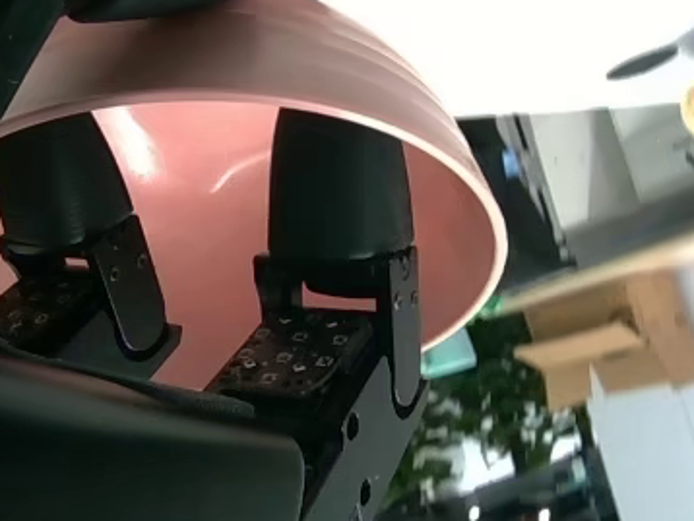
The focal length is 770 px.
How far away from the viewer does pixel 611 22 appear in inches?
20.96

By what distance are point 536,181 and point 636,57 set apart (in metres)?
0.479

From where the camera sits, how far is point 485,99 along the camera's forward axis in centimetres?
62.6

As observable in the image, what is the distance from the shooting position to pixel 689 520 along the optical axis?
204.8 cm

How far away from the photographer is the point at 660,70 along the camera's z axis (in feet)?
2.151

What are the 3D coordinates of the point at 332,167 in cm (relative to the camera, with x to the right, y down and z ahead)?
(-0.2, -1.4, 11.5)

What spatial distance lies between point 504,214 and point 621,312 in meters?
1.018

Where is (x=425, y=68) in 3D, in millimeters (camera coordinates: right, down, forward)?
(54, -132, 526)

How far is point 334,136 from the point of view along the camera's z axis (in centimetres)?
11.5

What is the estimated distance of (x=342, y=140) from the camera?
115 millimetres

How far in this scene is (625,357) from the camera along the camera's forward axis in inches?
77.73

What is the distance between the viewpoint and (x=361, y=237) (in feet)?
0.384

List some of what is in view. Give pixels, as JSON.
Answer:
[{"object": "held bowl", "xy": [280, 57]}]
